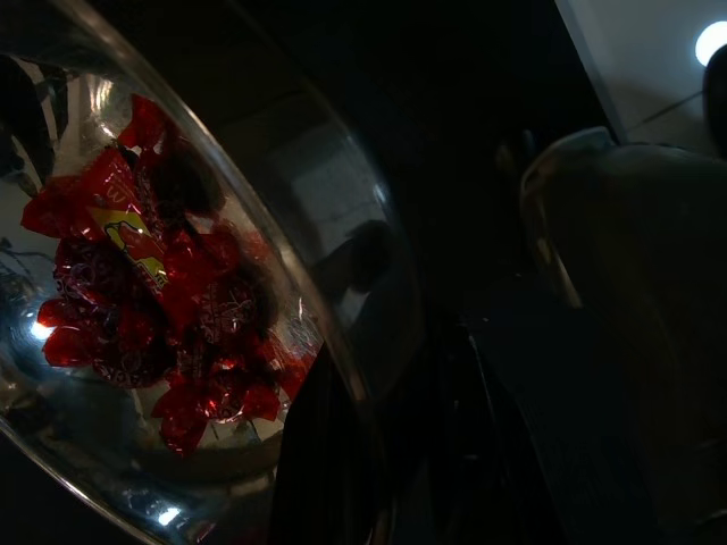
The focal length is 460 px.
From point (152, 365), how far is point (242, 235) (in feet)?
0.234

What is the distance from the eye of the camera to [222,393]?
16.7cm

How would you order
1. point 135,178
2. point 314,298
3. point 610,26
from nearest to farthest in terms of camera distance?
point 314,298 < point 135,178 < point 610,26

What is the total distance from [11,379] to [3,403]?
1.0cm

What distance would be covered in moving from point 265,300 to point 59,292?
9.0cm

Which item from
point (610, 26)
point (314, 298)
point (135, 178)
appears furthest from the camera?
point (610, 26)

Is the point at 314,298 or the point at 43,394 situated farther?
the point at 43,394

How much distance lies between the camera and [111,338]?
0.559 ft

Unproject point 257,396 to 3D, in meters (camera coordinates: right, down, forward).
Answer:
(-0.040, 0.046, 0.168)

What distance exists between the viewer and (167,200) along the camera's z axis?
0.450 feet

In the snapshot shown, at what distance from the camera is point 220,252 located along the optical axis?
14.5 cm

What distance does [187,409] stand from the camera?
175mm

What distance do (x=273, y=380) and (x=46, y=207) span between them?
102 millimetres

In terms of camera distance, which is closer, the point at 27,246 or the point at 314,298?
the point at 314,298

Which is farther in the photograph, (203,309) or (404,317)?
(203,309)

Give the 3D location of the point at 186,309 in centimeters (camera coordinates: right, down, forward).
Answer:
(-6.2, 1.2, 15.8)

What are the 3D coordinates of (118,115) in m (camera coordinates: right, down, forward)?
(-0.073, -0.047, 0.133)

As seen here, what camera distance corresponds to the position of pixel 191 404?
0.174 m

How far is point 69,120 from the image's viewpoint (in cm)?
14.0

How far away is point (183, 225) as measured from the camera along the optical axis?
142mm

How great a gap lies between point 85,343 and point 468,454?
0.542 feet

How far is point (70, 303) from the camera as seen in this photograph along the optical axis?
174 millimetres
